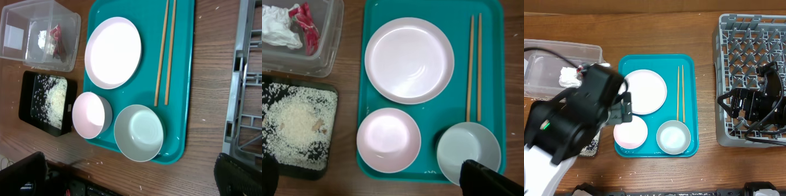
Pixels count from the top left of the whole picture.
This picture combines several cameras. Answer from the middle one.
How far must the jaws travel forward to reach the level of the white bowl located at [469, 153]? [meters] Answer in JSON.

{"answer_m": 0.232}

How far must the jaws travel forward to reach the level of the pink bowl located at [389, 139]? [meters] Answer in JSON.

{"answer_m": 0.244}

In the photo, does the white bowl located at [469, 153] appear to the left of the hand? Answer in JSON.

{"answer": false}

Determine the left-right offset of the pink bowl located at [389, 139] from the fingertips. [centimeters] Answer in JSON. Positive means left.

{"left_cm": -3.8}

